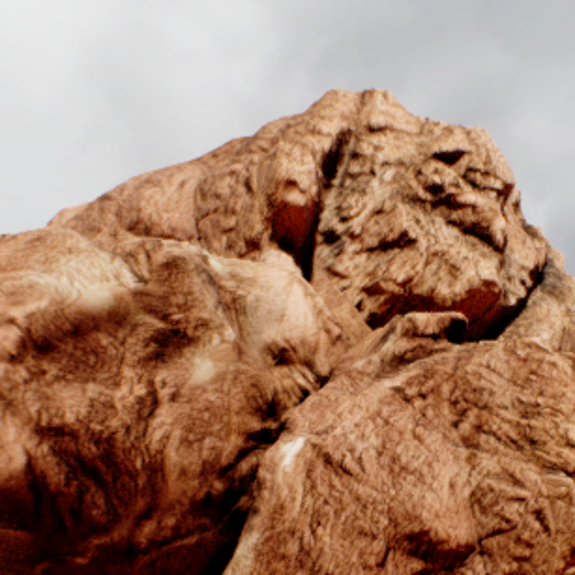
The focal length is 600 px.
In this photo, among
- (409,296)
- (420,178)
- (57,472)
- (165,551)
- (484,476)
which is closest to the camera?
(57,472)

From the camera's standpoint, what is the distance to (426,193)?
2391cm

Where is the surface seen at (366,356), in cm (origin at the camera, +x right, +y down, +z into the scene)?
(256, 223, 1934)

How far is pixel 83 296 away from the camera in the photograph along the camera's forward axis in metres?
14.0

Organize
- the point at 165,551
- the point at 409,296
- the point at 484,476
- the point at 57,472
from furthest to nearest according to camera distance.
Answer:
the point at 409,296, the point at 484,476, the point at 165,551, the point at 57,472

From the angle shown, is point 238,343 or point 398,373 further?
point 398,373

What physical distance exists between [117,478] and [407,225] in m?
14.5

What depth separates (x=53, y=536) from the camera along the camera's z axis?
1216 cm

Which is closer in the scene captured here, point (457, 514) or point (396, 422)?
point (457, 514)

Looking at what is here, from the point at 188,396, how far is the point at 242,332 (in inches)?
125

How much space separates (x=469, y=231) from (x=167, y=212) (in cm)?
1174

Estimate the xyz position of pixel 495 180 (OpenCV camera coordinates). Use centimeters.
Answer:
(837, -429, 2414)

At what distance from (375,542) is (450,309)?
997cm

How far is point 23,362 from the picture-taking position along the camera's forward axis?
12.3 meters

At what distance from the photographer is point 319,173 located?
24.5 meters

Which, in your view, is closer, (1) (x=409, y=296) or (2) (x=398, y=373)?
(2) (x=398, y=373)

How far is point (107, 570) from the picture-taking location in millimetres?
12689

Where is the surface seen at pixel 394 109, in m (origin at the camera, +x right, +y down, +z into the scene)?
(4.72, -7.43, 27.05)

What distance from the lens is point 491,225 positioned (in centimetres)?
2286

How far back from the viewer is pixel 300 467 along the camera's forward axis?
15.7 meters

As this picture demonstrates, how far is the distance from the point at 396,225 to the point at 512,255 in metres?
4.93

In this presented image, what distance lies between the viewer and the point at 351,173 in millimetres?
25378

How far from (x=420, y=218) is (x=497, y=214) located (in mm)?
3000
